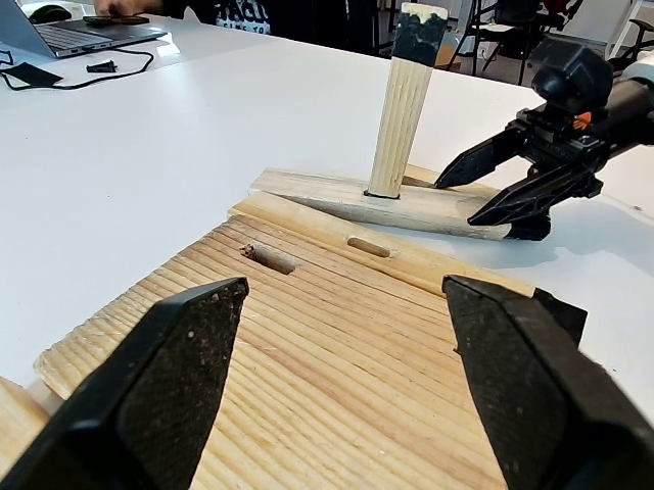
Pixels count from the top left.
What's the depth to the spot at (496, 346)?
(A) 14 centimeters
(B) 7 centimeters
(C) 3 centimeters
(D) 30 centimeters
B
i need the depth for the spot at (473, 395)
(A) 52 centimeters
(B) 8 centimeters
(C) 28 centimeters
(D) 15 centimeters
B
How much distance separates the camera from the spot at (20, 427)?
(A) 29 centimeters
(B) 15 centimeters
B
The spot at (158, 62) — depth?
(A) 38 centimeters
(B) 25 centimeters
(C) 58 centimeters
C
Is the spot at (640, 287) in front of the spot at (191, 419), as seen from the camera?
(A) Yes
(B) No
B
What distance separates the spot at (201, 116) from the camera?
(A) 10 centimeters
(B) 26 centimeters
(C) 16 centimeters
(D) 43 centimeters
D
